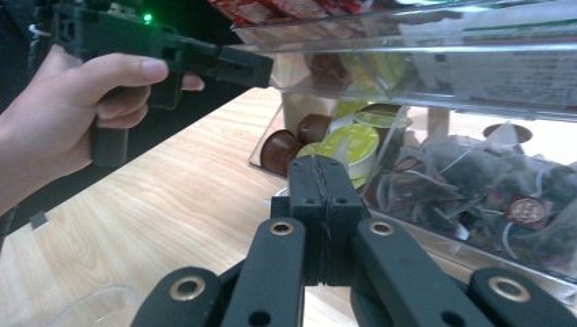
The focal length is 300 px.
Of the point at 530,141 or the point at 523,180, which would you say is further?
the point at 530,141

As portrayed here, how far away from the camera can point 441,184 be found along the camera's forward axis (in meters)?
0.21

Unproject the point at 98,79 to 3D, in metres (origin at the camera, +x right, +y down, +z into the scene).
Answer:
(-0.115, -0.051, 0.178)

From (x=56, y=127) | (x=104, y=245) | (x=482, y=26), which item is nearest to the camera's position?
(x=482, y=26)

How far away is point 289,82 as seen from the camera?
29.5 cm

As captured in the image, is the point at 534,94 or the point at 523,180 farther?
the point at 523,180

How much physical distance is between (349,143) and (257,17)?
12.5 centimetres

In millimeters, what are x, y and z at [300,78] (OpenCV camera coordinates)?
(11, -79, 278)

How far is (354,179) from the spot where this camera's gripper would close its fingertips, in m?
0.16

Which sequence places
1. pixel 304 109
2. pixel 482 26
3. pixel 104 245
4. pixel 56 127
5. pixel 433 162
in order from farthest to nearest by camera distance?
pixel 104 245 → pixel 304 109 → pixel 433 162 → pixel 56 127 → pixel 482 26

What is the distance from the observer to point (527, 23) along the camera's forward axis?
13.4 centimetres

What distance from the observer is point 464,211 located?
195 millimetres

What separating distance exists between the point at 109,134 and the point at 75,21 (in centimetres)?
7.8

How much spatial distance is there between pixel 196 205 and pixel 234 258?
123mm

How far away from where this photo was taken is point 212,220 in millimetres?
370

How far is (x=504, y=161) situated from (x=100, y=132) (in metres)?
0.29

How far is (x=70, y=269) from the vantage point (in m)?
0.36

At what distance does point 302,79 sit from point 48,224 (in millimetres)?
463

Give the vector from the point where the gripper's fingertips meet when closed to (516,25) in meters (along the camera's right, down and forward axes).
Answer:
(0.098, -0.071, 0.024)

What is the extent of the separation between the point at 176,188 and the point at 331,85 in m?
0.30

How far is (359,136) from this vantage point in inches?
10.28

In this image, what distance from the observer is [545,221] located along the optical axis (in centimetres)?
17.3

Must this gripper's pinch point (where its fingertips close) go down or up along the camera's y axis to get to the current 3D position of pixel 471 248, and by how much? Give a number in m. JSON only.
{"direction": "down", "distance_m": 0.044}

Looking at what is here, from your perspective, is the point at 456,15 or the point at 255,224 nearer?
the point at 456,15

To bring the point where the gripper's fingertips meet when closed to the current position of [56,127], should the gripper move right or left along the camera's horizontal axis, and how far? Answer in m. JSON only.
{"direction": "left", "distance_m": 0.159}

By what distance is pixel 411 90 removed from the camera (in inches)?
8.51

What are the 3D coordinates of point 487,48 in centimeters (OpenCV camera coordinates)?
(9.8, -5.6, 14.4)
